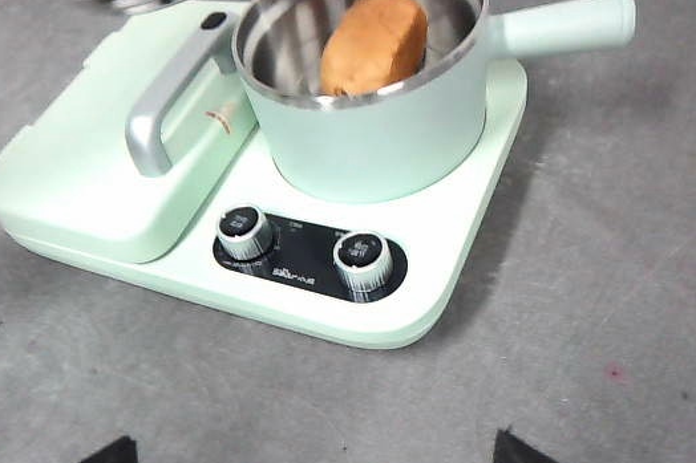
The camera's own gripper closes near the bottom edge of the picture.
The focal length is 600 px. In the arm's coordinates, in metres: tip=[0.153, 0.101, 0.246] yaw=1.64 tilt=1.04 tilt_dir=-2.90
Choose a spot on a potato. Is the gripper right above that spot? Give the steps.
Potato: at (375, 43)
Spot straight below the gripper: below the image
Gap right in the image ~ 0.013 m
Gap up in the image ~ 0.291 m
Image right, in the arm's axes = (cos(yaw), sin(yaw)) = (cos(1.64), sin(1.64)) = (-0.069, 0.998)
Image up, in the arm's axes = (-sin(yaw), cos(yaw)) = (-0.998, -0.069)
Move = gap right * image right + gap up * image up = 0.013 * (-0.069, 0.998) + 0.291 * (-0.998, -0.069) = (-0.291, -0.007) m
Target = tip + move = (0.153, 0.101) + (-0.291, -0.007) = (-0.138, 0.094) m
Length of the move = sqrt((-0.291)**2 + (-0.007)**2) = 0.291 m
Lined up (within 0.02 m)? 0.291 >= 0.02, so no
